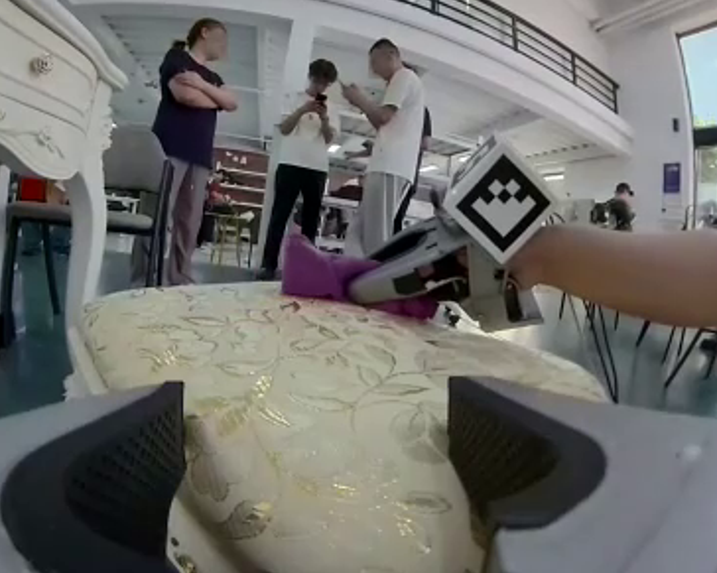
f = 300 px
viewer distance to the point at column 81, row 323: 0.16 m
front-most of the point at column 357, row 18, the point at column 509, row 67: The point at column 357, row 18
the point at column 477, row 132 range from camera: 4.54 m
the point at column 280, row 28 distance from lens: 2.21 m
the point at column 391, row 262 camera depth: 0.27 m
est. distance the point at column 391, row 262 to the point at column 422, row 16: 3.54 m
